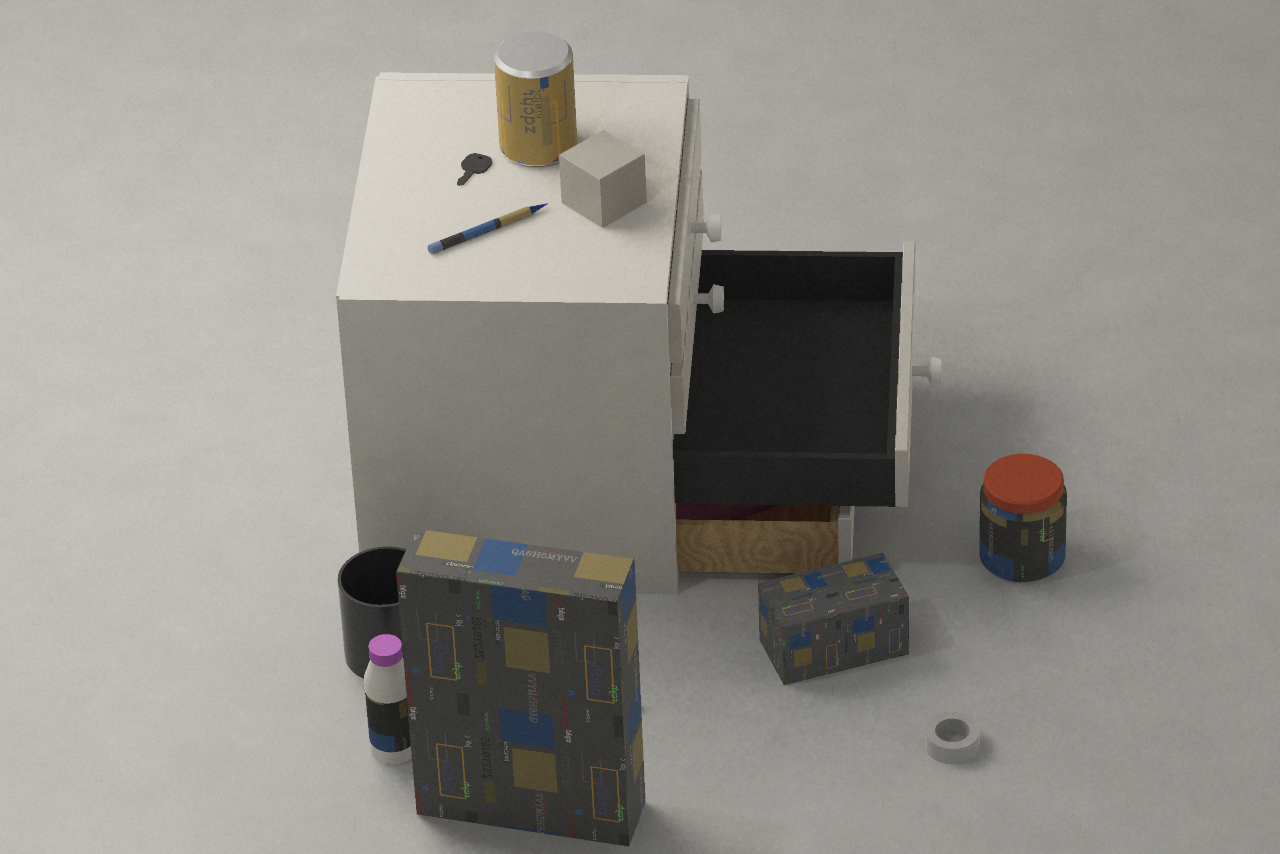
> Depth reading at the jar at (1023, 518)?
Approximately 4.77 m
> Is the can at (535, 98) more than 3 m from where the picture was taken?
Yes
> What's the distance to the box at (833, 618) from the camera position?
Approximately 4.69 m
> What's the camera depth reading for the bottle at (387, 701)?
Approximately 4.61 m
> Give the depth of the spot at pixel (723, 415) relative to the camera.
Approximately 4.88 m
